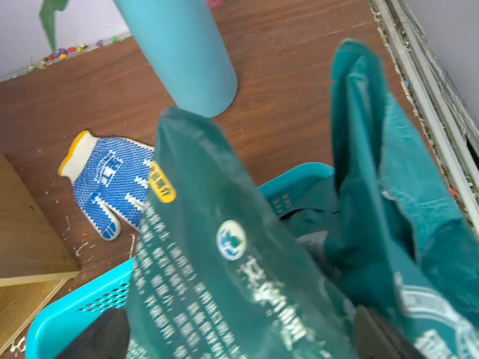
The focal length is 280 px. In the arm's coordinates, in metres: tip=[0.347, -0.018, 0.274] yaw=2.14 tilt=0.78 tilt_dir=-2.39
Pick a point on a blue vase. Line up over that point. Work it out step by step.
Blue vase: at (162, 4)
Spot straight below the gripper: (247, 315)
Error right in the image: about -0.079 m
Error up in the image: about 0.222 m
Image right, in the arm's axes = (cos(yaw), sin(yaw)) = (cos(2.14), sin(2.14)) = (-0.539, 0.842)
Image up, in the arm's axes = (-sin(yaw), cos(yaw)) = (-0.842, -0.539)
Move = error right * image right + error up * image up = -0.079 * (-0.539, 0.842) + 0.222 * (-0.842, -0.539) = (-0.144, -0.186) m
New position = tip + move = (0.347, -0.018) + (-0.144, -0.186) = (0.203, -0.204) m
Length of the move = sqrt((-0.144)^2 + (-0.186)^2) = 0.235 m
Already lined up (within 0.02 m)? 0.235 >= 0.02, so no
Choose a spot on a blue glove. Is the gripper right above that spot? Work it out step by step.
Blue glove: at (104, 166)
Spot straight below the gripper: (247, 315)
Error right in the image: about -0.248 m
Error up in the image: about 0.150 m
Image right, in the arm's axes = (cos(yaw), sin(yaw)) = (cos(2.14), sin(2.14)) = (-0.539, 0.842)
Image up, in the arm's axes = (-sin(yaw), cos(yaw)) = (-0.842, -0.539)
Move = error right * image right + error up * image up = -0.248 * (-0.539, 0.842) + 0.150 * (-0.842, -0.539) = (0.007, -0.290) m
New position = tip + move = (0.347, -0.018) + (0.007, -0.290) = (0.354, -0.308) m
Length of the move = sqrt(0.007^2 + (-0.290)^2) = 0.290 m
Lined up (within 0.02 m)? 0.290 >= 0.02, so no
